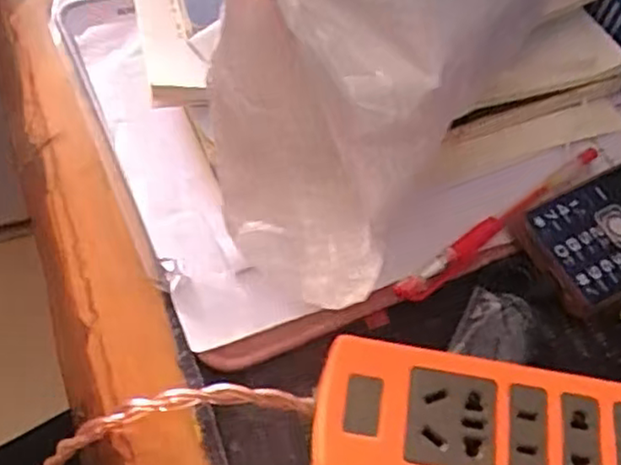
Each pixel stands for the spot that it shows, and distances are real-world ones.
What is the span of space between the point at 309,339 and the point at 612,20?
0.903 ft

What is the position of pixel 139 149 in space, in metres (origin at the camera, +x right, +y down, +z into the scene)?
(-0.087, -0.042, 0.346)

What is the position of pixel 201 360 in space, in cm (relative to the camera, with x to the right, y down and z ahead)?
(-4.6, 5.4, 29.2)

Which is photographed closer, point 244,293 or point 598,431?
point 598,431

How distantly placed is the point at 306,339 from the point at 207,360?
44 mm

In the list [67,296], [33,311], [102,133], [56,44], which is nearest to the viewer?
[67,296]

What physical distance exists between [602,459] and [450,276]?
0.340ft

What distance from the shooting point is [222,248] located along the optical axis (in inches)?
12.49

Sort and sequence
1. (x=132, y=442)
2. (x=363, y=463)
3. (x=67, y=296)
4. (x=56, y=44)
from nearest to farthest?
1. (x=363, y=463)
2. (x=132, y=442)
3. (x=67, y=296)
4. (x=56, y=44)

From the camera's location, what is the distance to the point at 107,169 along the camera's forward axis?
1.094 ft

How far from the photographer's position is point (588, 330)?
0.320 m

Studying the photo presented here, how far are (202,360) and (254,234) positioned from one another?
0.191 ft

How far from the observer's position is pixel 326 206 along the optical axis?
0.999 ft

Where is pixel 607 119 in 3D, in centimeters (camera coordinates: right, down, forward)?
(17.6, -6.7, 39.6)

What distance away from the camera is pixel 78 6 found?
396mm

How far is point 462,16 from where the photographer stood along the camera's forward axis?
304mm

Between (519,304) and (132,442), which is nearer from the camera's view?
(132,442)

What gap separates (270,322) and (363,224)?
0.196 ft

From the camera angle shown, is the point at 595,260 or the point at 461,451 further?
the point at 595,260

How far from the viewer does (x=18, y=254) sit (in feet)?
3.831

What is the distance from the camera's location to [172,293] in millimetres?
304

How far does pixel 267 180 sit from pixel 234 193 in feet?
0.063

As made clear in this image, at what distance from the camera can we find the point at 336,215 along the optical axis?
304mm
